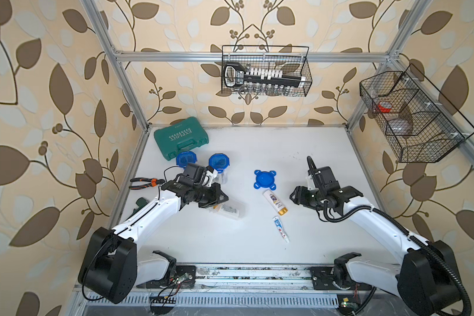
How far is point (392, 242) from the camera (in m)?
0.463
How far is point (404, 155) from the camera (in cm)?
66.5
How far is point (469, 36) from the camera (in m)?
0.639
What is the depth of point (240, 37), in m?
0.893
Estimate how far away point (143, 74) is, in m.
1.034
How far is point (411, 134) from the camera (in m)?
0.791
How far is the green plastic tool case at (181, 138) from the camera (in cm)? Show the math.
Edges: (159, 147), (203, 129)
Real span ≈ 24.8 cm
Apparent span = √((203 - 159)² + (147 - 129)²) = 48 px
Focal length ≈ 220 px
Depth = focal length · real span / apparent span = 220 · 24.8 / 48 = 113.7 cm
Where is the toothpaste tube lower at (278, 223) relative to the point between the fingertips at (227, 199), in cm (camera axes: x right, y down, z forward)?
20.5, 11.0, 4.8
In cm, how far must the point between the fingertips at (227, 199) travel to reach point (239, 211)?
10.8
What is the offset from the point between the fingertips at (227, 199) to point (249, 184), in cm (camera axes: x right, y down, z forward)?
9.7, -3.1, 16.6
